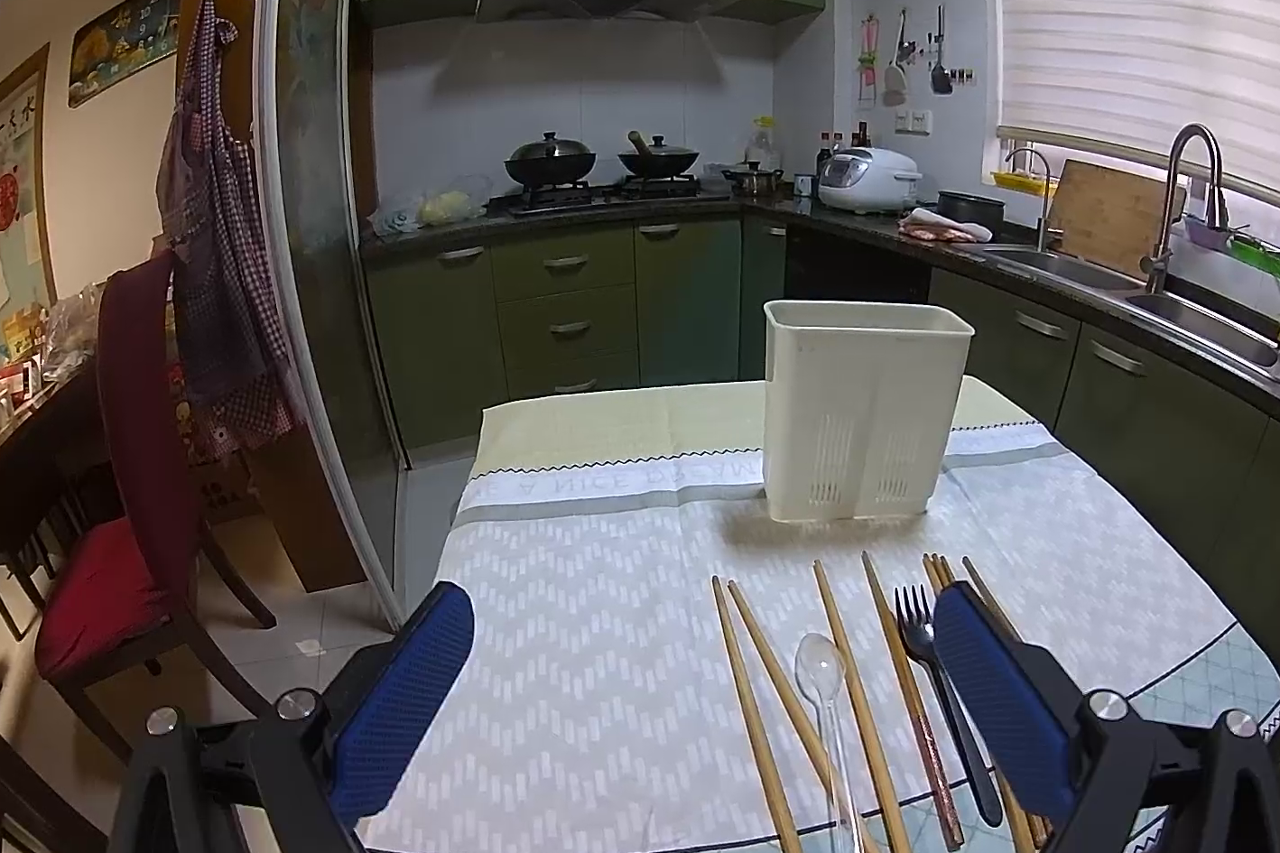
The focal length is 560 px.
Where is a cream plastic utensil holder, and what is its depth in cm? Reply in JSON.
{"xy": [865, 382], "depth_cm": 36.2}
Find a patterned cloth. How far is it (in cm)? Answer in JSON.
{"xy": [233, 377], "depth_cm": 85.5}
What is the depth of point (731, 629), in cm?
32.9
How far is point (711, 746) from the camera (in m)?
0.258
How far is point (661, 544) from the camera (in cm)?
40.3
